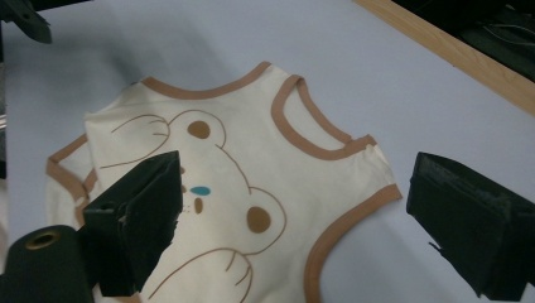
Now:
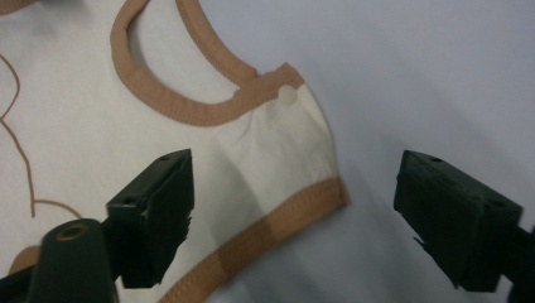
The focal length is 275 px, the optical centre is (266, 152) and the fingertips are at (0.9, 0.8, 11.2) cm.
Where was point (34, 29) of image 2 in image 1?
[227, 106]
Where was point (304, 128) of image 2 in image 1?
[380, 163]
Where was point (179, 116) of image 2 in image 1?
[315, 154]
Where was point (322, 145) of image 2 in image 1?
[389, 170]
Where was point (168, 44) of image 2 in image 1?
[302, 120]
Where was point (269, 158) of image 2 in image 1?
[365, 174]
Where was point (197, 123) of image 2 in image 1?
[325, 158]
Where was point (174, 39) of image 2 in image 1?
[305, 118]
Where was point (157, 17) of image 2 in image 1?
[292, 106]
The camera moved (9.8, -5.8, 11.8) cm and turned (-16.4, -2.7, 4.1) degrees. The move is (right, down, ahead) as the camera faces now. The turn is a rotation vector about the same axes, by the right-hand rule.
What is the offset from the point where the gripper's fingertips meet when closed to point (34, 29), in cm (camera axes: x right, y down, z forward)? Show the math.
Match in image 1: (227, 106)
Lens distortion: small
With the camera's turn undone = (227, 106) rotated by (16.4, 2.7, -4.1) degrees = (231, 22)
Disparity in x = 231 − 34 = 197 px
Pixels from centre = 231 − 266 = -35 px
Depth = (focal length × move right − pixels from centre × move ahead) / disparity = (275 × 9.8 − (-35) × 11.8) / 197 = (2695 − (-413)) / 197 = 3108 / 197 = 15.8 cm
Right of the camera = (x − centre x) × depth / focal length = (34 − 266) × 15.8 / 275 = -13.3 cm
Down from the camera = (y − centre y) × depth / focal length = (29 − 152) × 15.8 / 275 = -7.1 cm
Offset = (right, down, depth) − fingertips = (-13.3, -7.1, 15.8) − (0.9, 0.8, 11.2) = (-14.2, -7.9, 4.6) cm
Is that point where the fingertips would close? no
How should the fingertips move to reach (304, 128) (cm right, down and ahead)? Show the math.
Match in image 1: (380, 163)
Lens distortion: small
With the camera's turn undone = (380, 163) rotated by (16.4, 2.7, -4.1) degrees = (398, 73)
Disparity in x = 398 − 304 = 94 px
Pixels from centre = 398 − 266 = 132 px
Depth = (focal length × move right − pixels from centre × move ahead) / disparity = (275 × 9.8 − 132 × 11.8) / 94 = (2695 − 1557.6) / 94 = 1137.4 / 94 = 12.1 cm
Right of the camera = (x − centre x) × depth / focal length = (304 − 266) × 12.1 / 275 = 1.7 cm
Down from the camera = (y − centre y) × depth / focal length = (128 − 152) × 12.1 / 275 = -1.1 cm
Offset = (right, down, depth) − fingertips = (1.7, -1.1, 12.1) − (0.9, 0.8, 11.2) = (0.8, -1.9, 0.9) cm
Is that point where the fingertips would close? maybe
